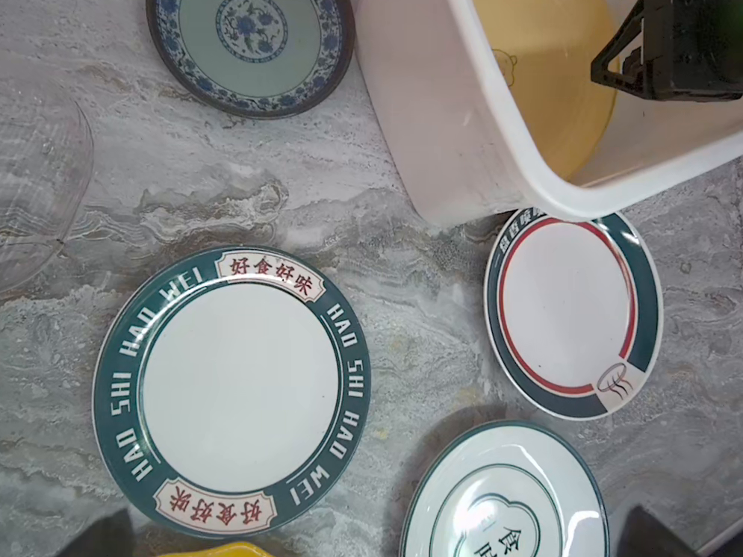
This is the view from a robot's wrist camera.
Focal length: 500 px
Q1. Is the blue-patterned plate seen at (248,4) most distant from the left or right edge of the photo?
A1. right

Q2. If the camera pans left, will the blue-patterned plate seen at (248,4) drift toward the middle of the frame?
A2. yes

